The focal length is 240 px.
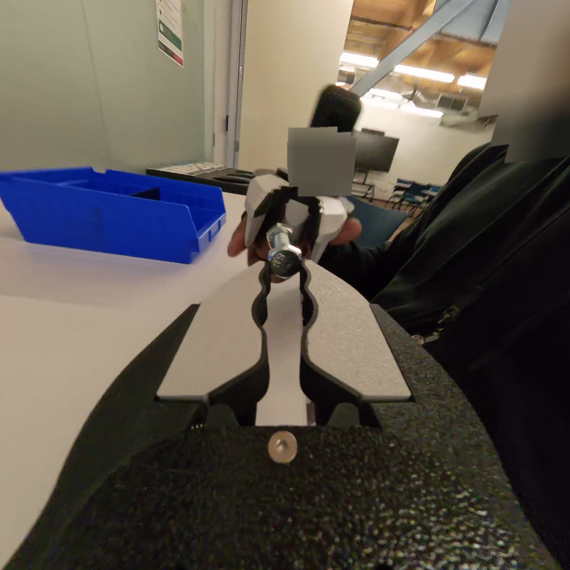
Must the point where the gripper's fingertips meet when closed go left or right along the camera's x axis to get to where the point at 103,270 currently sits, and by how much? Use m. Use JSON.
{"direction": "left", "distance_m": 0.263}

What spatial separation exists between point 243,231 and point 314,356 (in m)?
0.158

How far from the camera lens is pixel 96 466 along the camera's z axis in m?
0.050

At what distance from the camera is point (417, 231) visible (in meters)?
0.378

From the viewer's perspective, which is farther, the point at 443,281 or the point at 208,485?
the point at 443,281

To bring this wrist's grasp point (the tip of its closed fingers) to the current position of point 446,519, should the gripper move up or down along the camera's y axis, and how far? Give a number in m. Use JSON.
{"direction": "down", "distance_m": 0.050}

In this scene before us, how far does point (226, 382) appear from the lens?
0.066 metres

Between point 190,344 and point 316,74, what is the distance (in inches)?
118.68

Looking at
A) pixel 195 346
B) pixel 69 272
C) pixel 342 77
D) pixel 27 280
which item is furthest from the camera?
pixel 342 77

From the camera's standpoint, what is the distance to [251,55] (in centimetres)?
228.5

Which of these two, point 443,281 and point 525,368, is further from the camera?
point 443,281

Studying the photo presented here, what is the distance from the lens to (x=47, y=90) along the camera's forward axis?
2.191 feet

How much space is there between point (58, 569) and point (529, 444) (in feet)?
0.640

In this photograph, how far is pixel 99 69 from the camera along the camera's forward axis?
826 mm

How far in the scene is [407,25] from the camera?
410.1 centimetres

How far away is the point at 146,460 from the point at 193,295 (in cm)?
29.5

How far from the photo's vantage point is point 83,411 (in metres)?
0.175

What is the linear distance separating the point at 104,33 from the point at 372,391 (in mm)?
1334

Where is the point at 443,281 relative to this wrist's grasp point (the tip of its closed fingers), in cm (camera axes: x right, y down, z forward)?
(14.8, 0.6, 7.8)

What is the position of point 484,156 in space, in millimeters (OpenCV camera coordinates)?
(235, -152, 282)

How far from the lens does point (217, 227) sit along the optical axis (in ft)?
1.589

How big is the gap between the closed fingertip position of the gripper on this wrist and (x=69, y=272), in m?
0.349

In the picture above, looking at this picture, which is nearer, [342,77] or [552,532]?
[552,532]

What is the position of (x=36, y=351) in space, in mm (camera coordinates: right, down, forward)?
(-221, 59, 213)

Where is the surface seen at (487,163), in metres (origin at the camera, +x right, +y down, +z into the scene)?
(0.235, -0.141, 0.278)

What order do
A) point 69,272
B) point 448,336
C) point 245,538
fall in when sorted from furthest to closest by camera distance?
point 69,272, point 448,336, point 245,538

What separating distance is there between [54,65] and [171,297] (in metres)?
0.889
